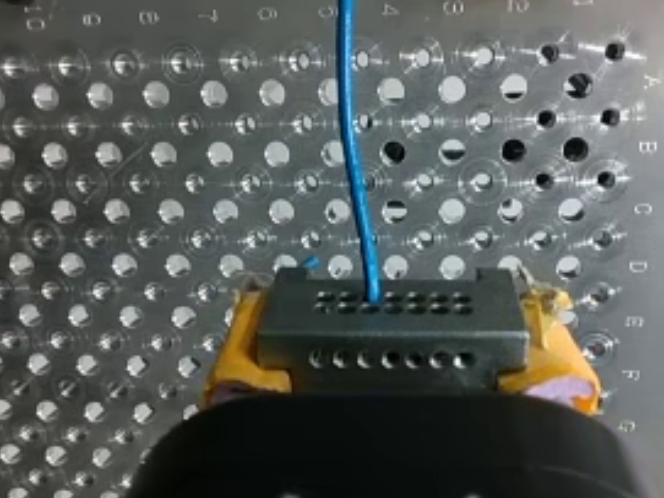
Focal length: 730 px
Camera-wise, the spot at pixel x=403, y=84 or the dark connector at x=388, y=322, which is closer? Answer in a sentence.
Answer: The nearer to the camera, of the spot at pixel x=403, y=84 and the dark connector at x=388, y=322, is the dark connector at x=388, y=322.
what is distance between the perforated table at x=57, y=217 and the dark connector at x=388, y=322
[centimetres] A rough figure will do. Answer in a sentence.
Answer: The perforated table at x=57, y=217 and the dark connector at x=388, y=322 are 20 cm apart.
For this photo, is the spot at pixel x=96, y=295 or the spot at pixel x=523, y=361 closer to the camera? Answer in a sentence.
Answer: Of the spot at pixel x=96, y=295 and the spot at pixel x=523, y=361, the camera is closer to the spot at pixel x=523, y=361.
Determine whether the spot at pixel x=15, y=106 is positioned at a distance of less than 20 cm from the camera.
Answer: no
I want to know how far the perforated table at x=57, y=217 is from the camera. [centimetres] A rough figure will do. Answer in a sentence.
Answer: In this image, the depth of the perforated table at x=57, y=217 is roughly 28 cm.
